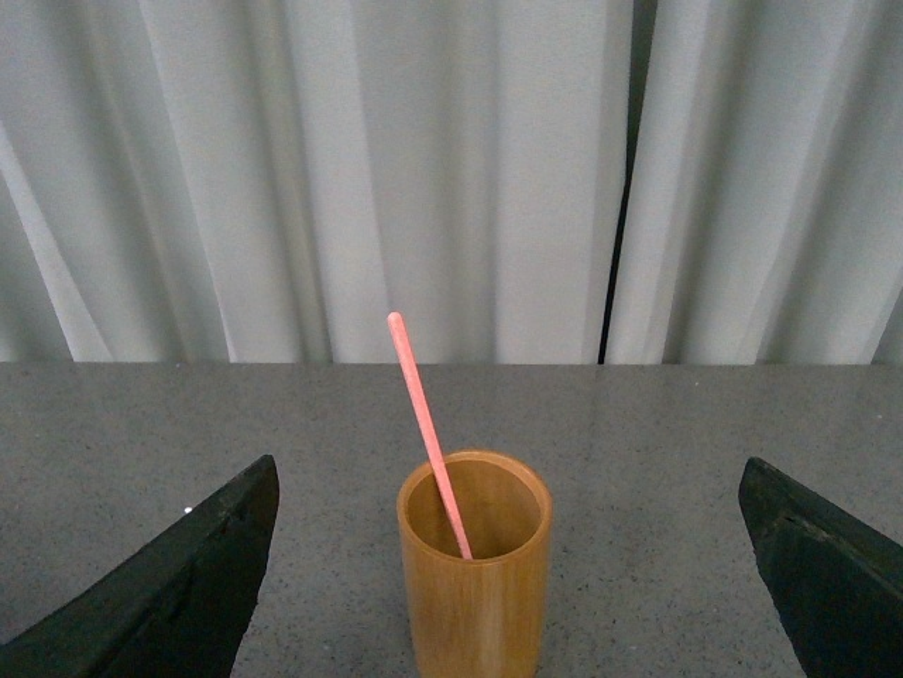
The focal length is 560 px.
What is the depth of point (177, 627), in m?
0.070
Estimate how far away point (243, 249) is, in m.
0.597
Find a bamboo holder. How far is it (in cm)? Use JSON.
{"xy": [474, 601], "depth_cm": 27.5}
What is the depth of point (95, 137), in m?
0.554
